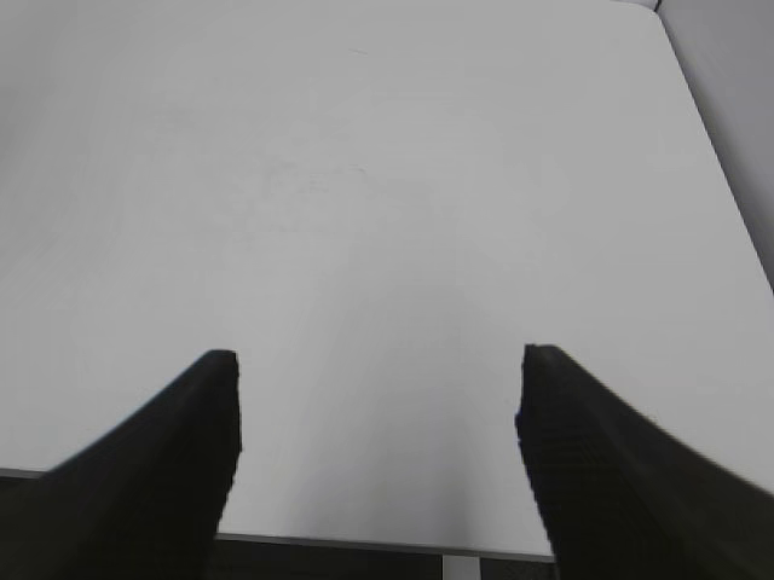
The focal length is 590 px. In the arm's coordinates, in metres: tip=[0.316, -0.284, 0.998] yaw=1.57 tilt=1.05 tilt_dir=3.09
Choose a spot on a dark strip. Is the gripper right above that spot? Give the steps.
Dark strip: pixel (364, 562)
Going straight down, the gripper lands at: (337, 577)
Error right in the picture ≈ 0.016 m
Error up in the picture ≈ 0.011 m
Picture right, in the arm's axes = (cos(yaw), sin(yaw)) = (cos(1.57), sin(1.57)) = (0.001, 1.000)
Picture up, in the arm's axes = (-sin(yaw), cos(yaw)) = (-1.000, 0.001)
Move = error right · picture right + error up · picture up = 0.016 · (0.001, 1.000) + 0.011 · (-1.000, 0.001) = (-0.011, 0.016) m
New position = tip + move = (0.316, -0.284) + (-0.011, 0.016) = (0.305, -0.268) m
Distance to move = √((-0.011)² + 0.016²) = 0.019 m
Lined up (within 0.02 m)? 0.019 < 0.02, so yes
